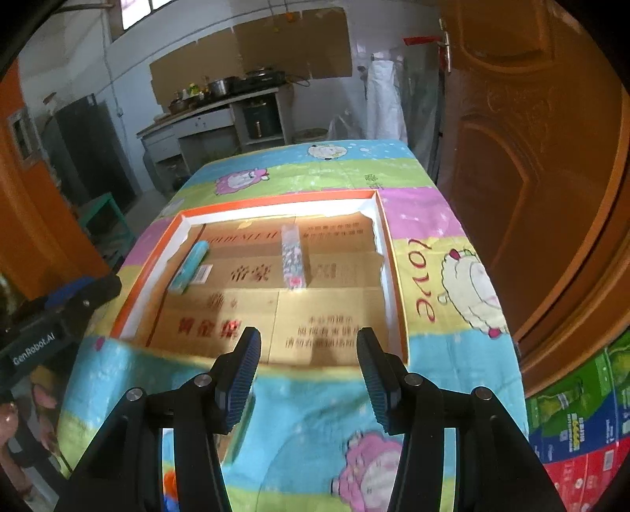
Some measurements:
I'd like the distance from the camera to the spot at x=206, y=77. About 57.1in.
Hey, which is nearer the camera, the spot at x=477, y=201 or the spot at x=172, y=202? The spot at x=172, y=202.
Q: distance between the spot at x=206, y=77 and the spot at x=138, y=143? About 42.9in.
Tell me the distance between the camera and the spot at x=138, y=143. About 73.3in.
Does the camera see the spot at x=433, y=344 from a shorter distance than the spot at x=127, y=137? Yes.
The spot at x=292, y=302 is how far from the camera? About 9.1in.
